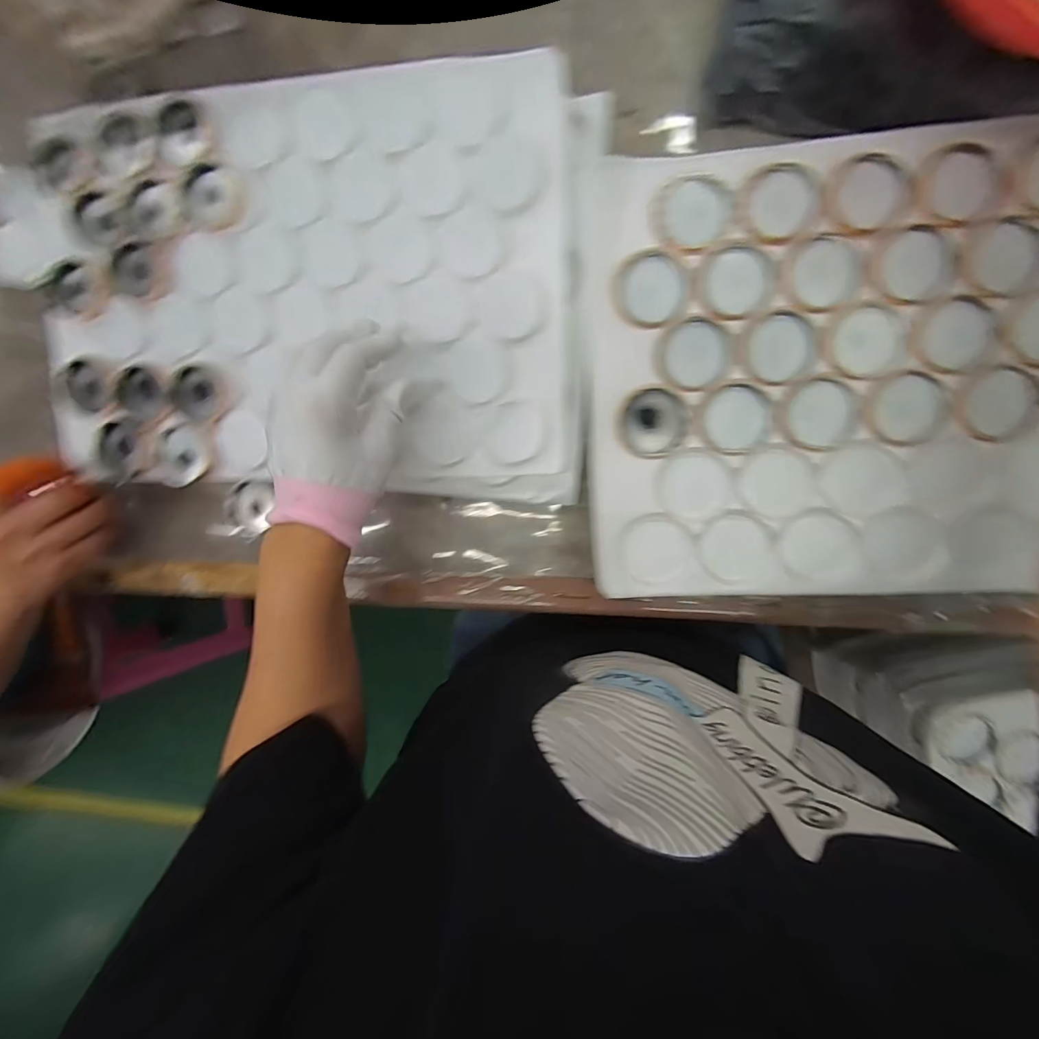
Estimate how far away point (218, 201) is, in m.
0.353
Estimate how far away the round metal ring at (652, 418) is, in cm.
32.9
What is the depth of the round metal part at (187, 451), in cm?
38.0
